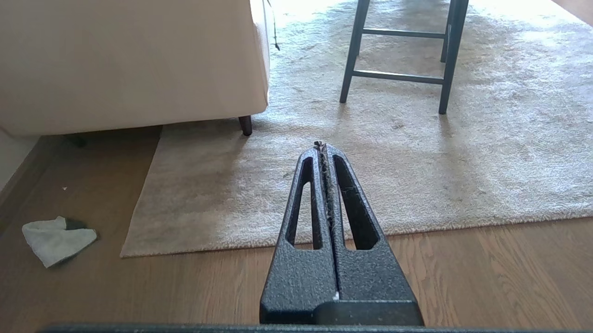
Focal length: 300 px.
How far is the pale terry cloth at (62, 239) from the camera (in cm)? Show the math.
Real size ≈ 12.0 cm
Edge pixels: (53, 219), (70, 256)
Size in pixels = √((70 - 53)² + (256 - 219)²) = 41 px
Depth = focal length × real size / size in pixels = 300 × 12.0 / 41 = 87.8 cm
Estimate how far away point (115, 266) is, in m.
0.817
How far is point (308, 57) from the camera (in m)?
1.397
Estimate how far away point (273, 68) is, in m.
1.361
